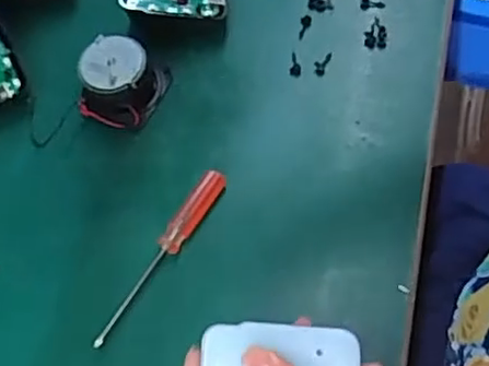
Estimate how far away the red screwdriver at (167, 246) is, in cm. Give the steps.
Opposite edges: (222, 172), (95, 348)
Real size across the view ≈ 13.2 cm
Apparent size = sqrt((222 - 95)^2 + (348 - 172)^2) = 217 px
Focal length ≈ 690 px
Depth = focal length * real size / apparent size = 690 * 13.2 / 217 = 42.0 cm
